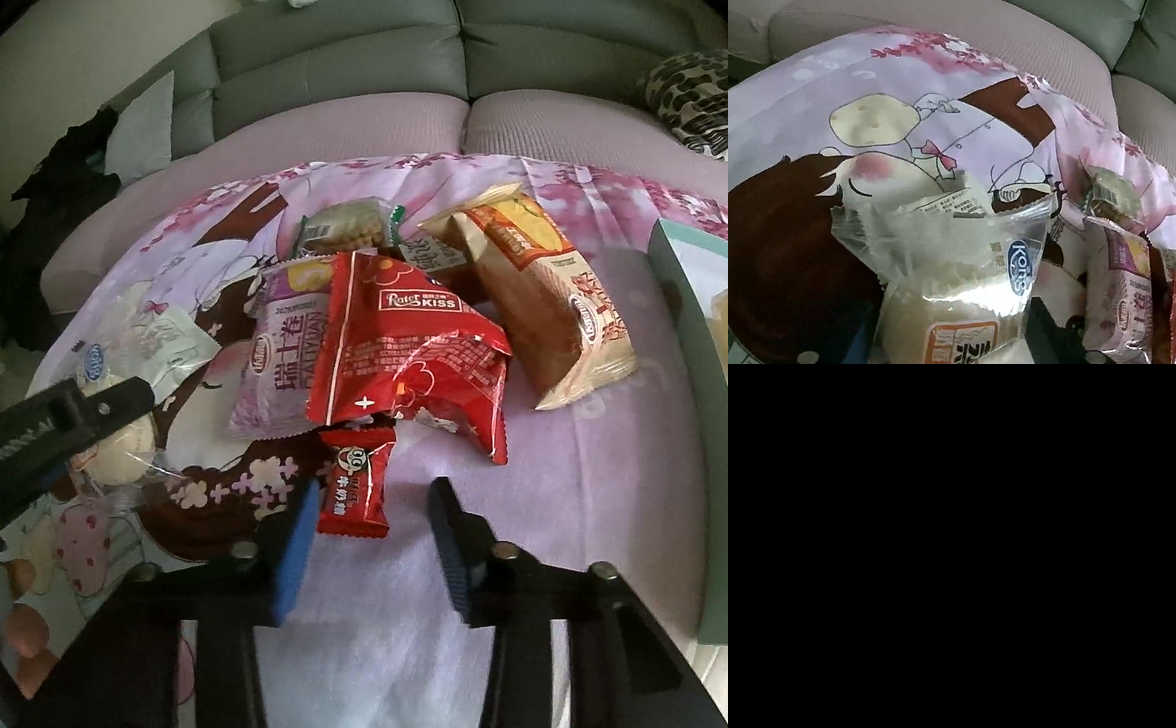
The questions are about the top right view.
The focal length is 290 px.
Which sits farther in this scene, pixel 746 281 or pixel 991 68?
pixel 991 68

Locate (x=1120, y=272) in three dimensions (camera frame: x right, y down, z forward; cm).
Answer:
(10.1, 4.9, 14.3)

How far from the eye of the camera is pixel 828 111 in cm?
20.0

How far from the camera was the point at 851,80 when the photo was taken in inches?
9.19

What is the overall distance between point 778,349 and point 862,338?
0.187 ft

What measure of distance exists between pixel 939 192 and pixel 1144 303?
0.146 meters

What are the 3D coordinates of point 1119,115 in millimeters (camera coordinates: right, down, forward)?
(340, -151, 511)

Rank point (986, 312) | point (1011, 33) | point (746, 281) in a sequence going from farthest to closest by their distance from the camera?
point (1011, 33) > point (746, 281) > point (986, 312)

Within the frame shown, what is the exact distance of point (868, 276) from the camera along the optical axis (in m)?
0.133

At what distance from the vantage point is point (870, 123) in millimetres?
199

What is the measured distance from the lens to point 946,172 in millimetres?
188

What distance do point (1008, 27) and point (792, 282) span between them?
604mm

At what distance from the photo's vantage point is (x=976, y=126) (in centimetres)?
22.9

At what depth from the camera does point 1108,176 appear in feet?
0.736

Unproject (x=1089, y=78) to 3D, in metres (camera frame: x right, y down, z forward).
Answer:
(0.274, -0.221, 0.513)

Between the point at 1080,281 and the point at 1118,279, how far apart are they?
3.3cm

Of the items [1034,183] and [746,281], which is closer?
[746,281]

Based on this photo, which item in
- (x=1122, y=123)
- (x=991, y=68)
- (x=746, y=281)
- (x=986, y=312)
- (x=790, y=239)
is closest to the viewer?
(x=986, y=312)

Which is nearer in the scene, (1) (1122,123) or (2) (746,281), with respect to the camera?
(2) (746,281)

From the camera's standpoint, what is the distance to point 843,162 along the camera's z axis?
172mm

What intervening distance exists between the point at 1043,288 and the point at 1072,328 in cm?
3.2

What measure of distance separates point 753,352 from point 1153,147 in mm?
559

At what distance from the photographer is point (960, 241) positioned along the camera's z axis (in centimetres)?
9.2
